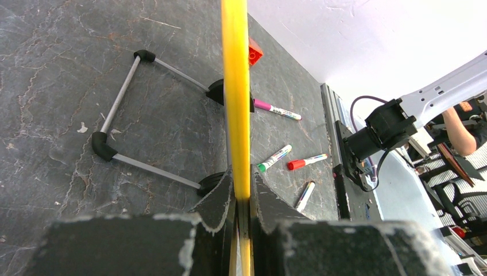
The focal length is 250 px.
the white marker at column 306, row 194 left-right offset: Right by 3.5 inches.
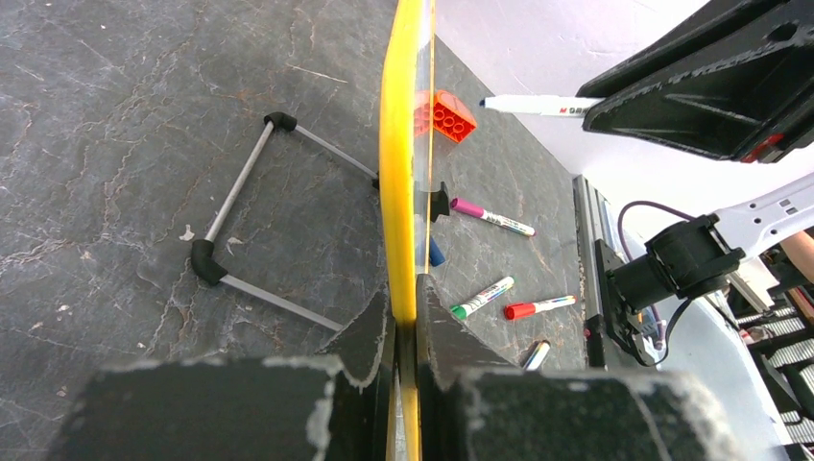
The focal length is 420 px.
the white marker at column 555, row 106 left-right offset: Right by 2.8 inches.
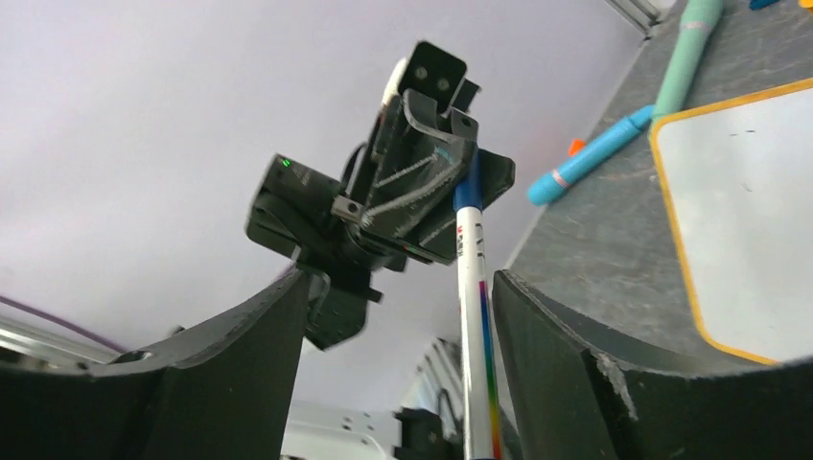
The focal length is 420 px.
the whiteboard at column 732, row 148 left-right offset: Right by 9.3 inches.
